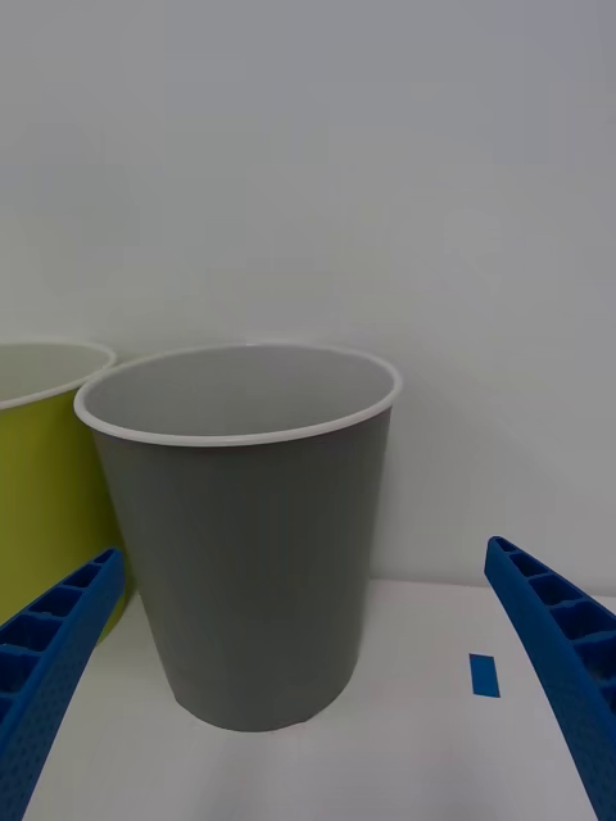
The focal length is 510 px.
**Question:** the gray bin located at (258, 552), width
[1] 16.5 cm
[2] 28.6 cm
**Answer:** 1

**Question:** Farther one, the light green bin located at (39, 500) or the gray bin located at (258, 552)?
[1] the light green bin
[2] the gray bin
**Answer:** 1

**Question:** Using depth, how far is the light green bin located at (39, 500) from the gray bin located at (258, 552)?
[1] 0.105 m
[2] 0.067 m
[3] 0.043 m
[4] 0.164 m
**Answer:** 4

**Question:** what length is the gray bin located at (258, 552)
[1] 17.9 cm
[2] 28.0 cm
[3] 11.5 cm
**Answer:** 2

